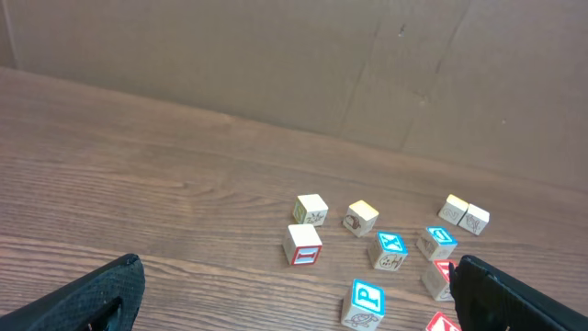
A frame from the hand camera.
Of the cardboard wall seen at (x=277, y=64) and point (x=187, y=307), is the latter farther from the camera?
No.
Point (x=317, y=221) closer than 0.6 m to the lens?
Yes.
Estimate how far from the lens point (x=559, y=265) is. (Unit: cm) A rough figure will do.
44 cm.
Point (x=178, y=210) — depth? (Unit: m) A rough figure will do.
0.34 m.
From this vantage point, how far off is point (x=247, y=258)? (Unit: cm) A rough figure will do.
31 cm.
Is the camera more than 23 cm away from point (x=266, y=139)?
Yes.
